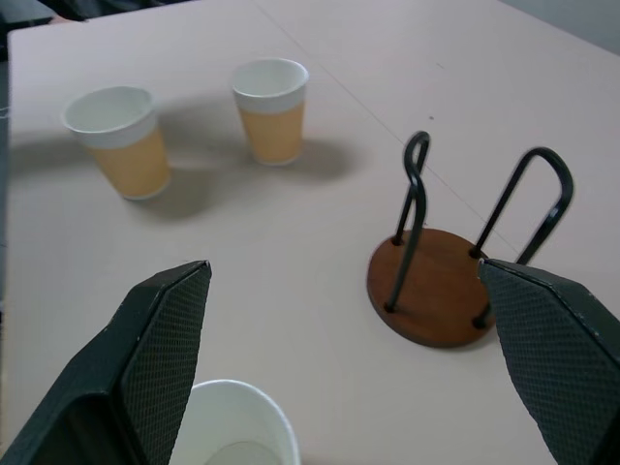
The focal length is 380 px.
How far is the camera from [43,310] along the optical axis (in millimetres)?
293

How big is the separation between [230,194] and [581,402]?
1.094 ft

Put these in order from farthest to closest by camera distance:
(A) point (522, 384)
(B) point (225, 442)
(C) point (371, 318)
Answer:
1. (C) point (371, 318)
2. (B) point (225, 442)
3. (A) point (522, 384)

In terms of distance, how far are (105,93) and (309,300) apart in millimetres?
258

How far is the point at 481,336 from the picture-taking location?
26.7cm

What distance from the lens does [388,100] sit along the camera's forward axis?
470 mm

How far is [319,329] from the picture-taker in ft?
0.915

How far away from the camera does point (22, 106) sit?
1.583 ft

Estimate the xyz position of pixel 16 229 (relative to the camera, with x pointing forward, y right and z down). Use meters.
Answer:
(0.347, -0.264, -0.004)

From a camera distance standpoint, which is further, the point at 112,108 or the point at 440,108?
the point at 440,108

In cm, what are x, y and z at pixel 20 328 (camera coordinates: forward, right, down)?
(28.3, -21.3, 7.1)

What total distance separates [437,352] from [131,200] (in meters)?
0.300

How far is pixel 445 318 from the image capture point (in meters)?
0.274

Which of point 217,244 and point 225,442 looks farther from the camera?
point 217,244

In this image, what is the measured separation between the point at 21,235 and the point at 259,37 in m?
0.441

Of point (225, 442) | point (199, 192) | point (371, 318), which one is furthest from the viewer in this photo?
point (199, 192)

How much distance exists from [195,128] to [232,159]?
7.3 centimetres

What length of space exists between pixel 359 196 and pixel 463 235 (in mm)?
99

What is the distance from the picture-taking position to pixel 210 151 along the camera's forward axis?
409mm

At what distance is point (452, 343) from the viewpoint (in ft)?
0.865

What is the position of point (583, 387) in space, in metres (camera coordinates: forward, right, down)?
(0.065, 0.048, 0.026)

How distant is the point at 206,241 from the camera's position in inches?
13.10

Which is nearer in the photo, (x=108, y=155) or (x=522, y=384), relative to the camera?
(x=522, y=384)
